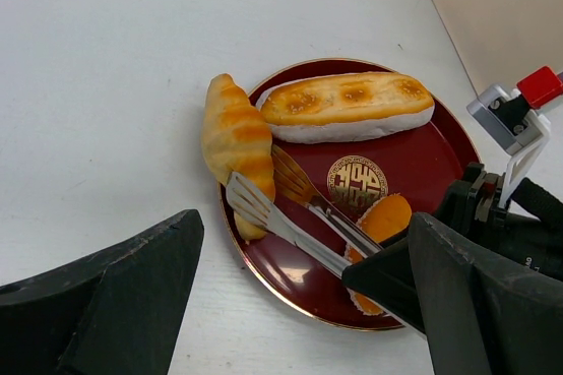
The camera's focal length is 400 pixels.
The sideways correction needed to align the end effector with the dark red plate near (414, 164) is 117 mm to the right.
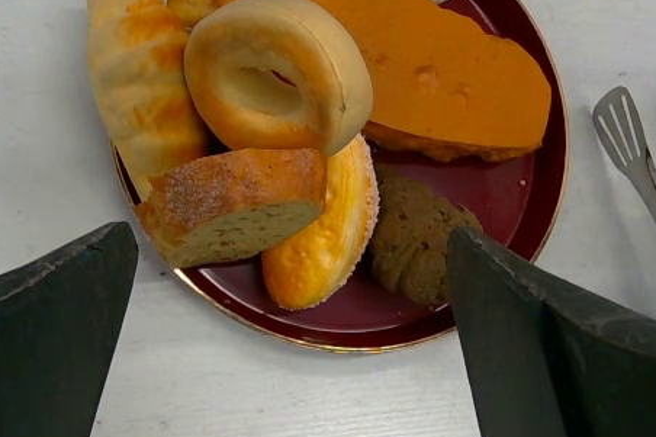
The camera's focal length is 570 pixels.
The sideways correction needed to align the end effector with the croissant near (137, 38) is 80 mm to the left.
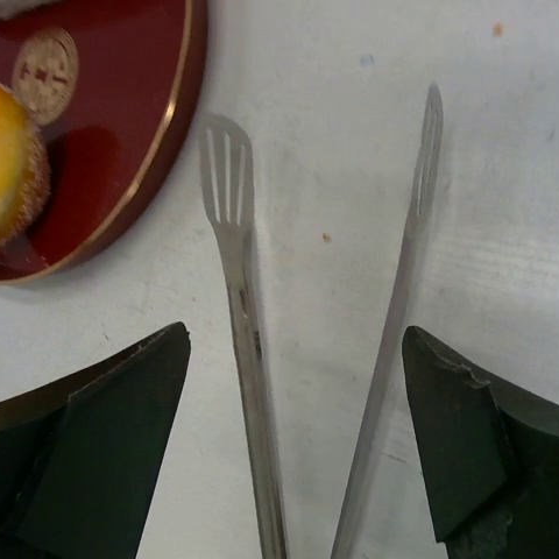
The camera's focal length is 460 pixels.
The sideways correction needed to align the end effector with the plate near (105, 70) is 133 mm to the left.
